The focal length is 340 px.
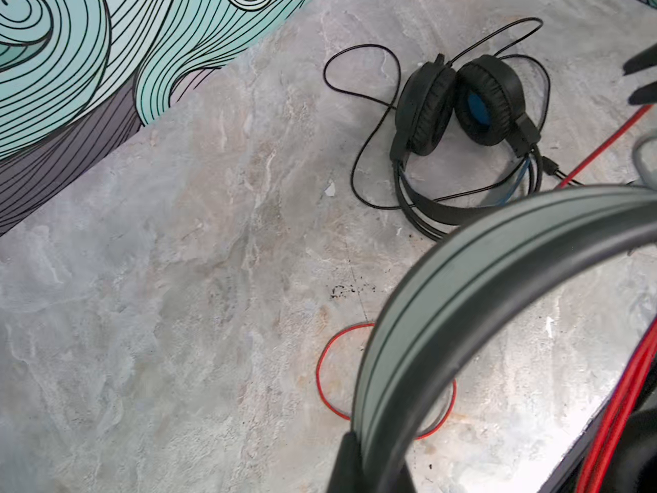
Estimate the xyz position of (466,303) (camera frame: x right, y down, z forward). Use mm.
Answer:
(28, 11, 67)

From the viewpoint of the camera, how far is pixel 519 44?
516 millimetres

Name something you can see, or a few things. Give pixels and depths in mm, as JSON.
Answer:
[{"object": "black headphones", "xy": [461, 106], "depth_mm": 453}]

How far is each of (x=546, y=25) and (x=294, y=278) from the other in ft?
1.779

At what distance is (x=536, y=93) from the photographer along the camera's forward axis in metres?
0.480

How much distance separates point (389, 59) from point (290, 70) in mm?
165

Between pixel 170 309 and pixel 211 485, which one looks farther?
pixel 170 309

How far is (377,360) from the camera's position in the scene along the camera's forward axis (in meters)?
0.083

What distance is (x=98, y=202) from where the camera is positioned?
563 mm

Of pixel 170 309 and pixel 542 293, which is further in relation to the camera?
pixel 170 309

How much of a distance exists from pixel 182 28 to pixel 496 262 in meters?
0.647

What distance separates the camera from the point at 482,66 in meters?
0.391

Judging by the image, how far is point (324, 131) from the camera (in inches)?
20.84

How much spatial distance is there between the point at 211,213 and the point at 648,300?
56.3 centimetres

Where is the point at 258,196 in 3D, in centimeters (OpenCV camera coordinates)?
(-9.6, -6.6, 50.9)

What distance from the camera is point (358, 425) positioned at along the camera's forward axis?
84mm

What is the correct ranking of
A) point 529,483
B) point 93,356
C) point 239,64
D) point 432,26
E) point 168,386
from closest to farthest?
point 529,483, point 168,386, point 93,356, point 432,26, point 239,64

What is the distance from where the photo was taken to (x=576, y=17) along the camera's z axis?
51.2 centimetres
